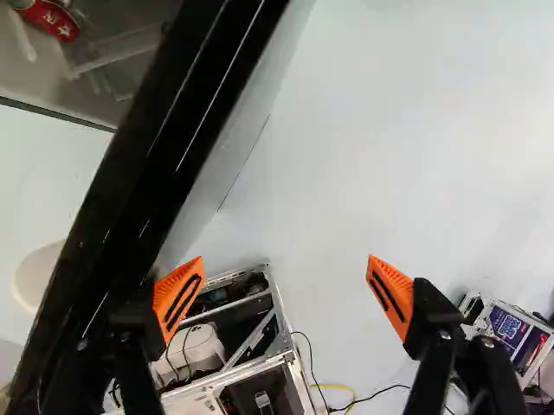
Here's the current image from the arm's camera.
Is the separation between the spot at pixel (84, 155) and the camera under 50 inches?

Yes.

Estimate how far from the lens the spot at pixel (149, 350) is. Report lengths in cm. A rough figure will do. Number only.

11

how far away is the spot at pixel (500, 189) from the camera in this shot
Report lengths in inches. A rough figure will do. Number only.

44

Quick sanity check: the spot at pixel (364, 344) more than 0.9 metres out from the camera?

Yes.

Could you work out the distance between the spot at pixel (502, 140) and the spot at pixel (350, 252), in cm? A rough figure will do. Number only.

101

